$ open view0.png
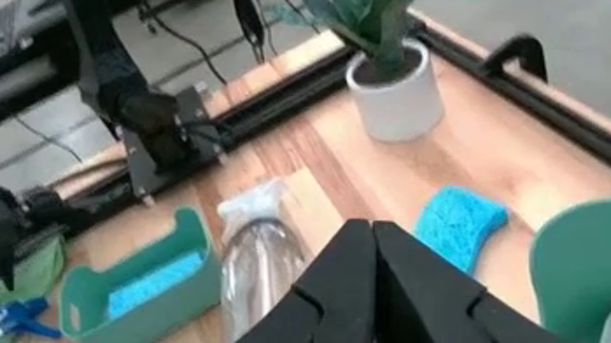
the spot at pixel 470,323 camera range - 6.6 centimetres.
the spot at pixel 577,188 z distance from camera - 50.6 centimetres.
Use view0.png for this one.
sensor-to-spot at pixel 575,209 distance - 34.1 centimetres.
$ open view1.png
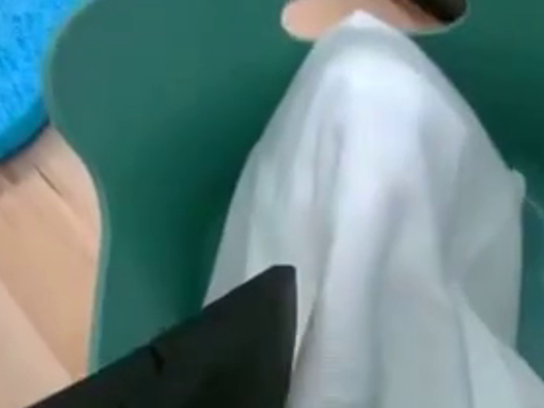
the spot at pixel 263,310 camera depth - 8.9 centimetres.
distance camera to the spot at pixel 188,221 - 24.3 centimetres.
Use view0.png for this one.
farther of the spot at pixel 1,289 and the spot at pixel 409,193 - The spot at pixel 1,289.
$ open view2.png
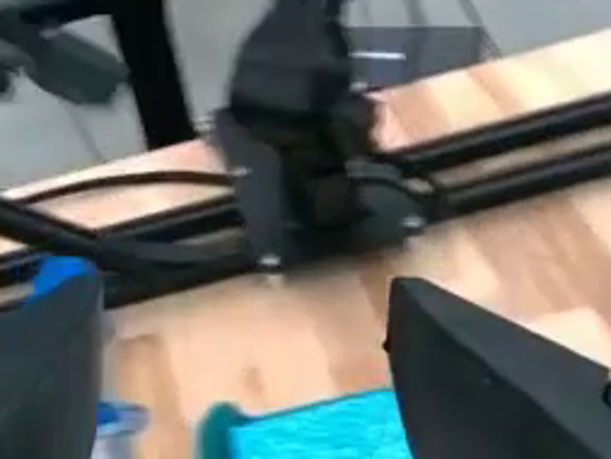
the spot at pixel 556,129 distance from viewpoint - 66.4 centimetres.
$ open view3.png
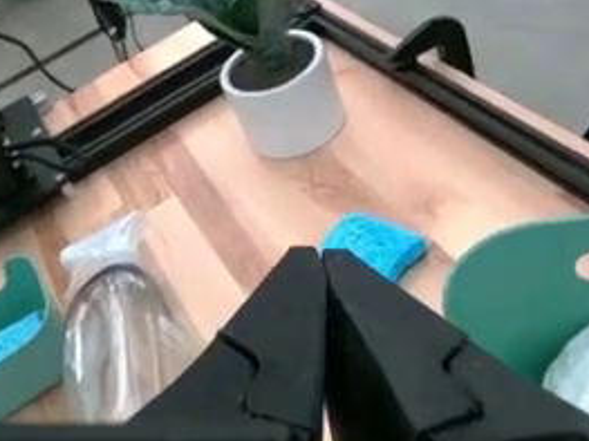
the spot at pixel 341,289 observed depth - 9.0 centimetres.
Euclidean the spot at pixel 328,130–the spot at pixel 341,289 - 56.0 centimetres.
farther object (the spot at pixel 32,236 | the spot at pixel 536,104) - The spot at pixel 536,104.
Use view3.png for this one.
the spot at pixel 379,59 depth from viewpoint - 69.0 centimetres.
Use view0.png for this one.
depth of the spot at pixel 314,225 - 59.8 centimetres.
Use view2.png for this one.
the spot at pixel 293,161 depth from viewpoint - 57.0 centimetres.
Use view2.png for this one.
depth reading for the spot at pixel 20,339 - 8.0 centimetres.
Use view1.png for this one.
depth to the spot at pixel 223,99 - 22.0 centimetres.
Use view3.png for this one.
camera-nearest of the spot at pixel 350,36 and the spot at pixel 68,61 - The spot at pixel 350,36.
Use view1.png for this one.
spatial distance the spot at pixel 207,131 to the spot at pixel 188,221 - 3.6 centimetres.
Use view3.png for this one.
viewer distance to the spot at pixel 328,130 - 64.2 centimetres.
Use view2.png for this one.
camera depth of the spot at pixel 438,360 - 9.3 centimetres.
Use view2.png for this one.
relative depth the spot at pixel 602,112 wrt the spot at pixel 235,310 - 8.8 centimetres.
